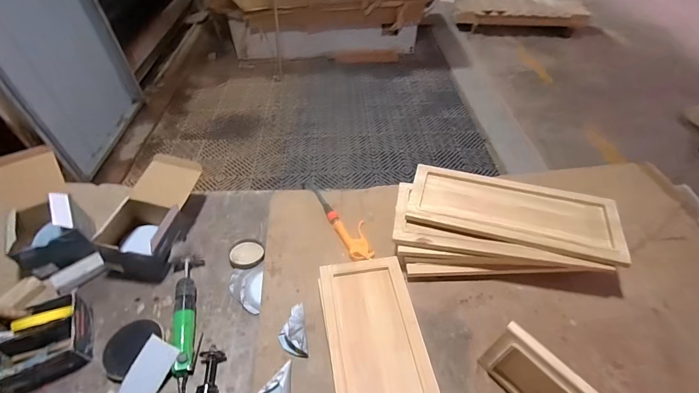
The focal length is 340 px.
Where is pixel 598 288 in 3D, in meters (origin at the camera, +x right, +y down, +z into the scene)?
(0.588, 0.217, 0.797)

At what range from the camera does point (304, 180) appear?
2211mm

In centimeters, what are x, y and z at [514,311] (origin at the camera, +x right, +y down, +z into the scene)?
(36.4, 25.5, 74.8)

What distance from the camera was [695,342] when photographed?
2.308 ft

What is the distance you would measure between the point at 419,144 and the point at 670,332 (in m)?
1.966

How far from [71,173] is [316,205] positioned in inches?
72.27

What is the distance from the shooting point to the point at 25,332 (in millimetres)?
669

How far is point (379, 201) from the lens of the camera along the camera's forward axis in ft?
3.286

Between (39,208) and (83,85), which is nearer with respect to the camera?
(39,208)

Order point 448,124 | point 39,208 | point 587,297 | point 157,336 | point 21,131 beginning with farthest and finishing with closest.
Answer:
point 448,124, point 21,131, point 39,208, point 587,297, point 157,336

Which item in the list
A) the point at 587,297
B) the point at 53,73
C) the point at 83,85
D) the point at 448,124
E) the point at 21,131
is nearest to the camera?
the point at 587,297

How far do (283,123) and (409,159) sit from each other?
3.382 feet

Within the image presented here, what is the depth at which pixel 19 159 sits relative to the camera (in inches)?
32.73

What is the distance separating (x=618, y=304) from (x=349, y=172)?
5.479 ft

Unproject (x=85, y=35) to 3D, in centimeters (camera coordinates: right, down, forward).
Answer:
(-168.8, -103.1, 216.1)

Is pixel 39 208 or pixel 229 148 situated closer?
pixel 39 208

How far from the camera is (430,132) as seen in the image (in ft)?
8.759

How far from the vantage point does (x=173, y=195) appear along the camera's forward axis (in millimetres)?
832

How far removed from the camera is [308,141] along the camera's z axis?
8.293 feet

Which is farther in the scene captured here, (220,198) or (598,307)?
(220,198)

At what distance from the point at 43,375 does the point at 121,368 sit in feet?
0.421

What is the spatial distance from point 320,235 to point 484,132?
2.158 m

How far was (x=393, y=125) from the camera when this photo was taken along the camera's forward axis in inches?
107.80
